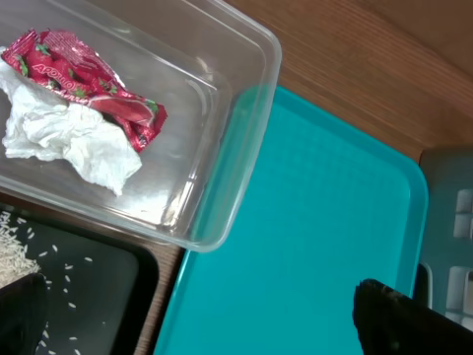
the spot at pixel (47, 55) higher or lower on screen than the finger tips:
Higher.
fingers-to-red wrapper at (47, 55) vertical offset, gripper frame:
Up: 49 mm.
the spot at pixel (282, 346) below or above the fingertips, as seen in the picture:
Below.
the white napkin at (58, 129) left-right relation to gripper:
Left.
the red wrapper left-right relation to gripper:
Left.
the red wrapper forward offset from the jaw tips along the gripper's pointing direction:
197 mm.
